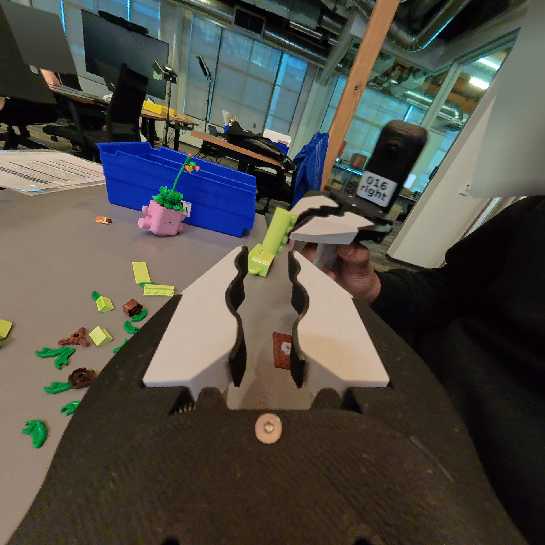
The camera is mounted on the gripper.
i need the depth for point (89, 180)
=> 51.2 centimetres
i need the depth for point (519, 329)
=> 22.6 centimetres
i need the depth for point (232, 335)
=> 7.7 centimetres
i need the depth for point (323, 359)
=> 6.9 centimetres
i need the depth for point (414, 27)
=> 299.3 centimetres
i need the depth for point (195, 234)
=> 44.9 centimetres
